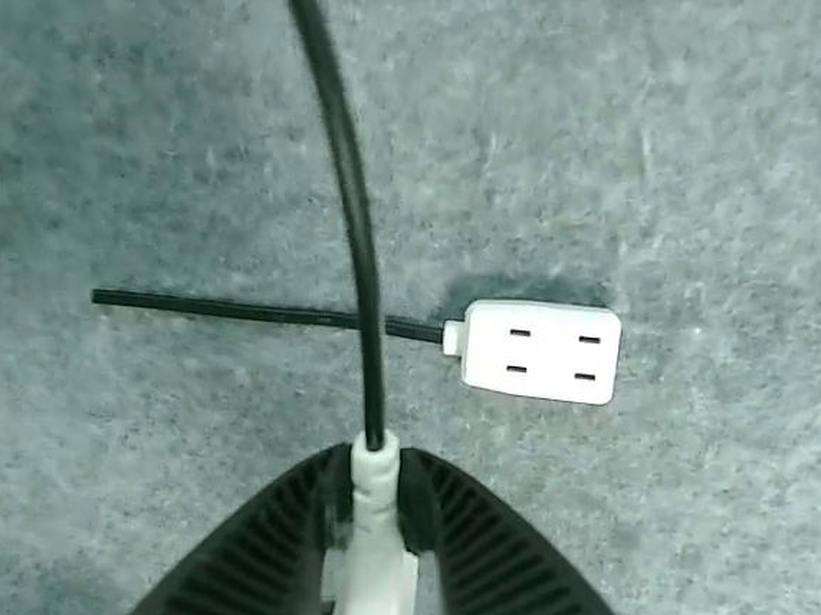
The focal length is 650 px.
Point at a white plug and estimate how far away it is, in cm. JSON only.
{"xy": [521, 348], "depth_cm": 20.7}
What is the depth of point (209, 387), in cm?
23.8
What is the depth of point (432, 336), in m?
0.222
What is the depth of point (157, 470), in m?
0.248
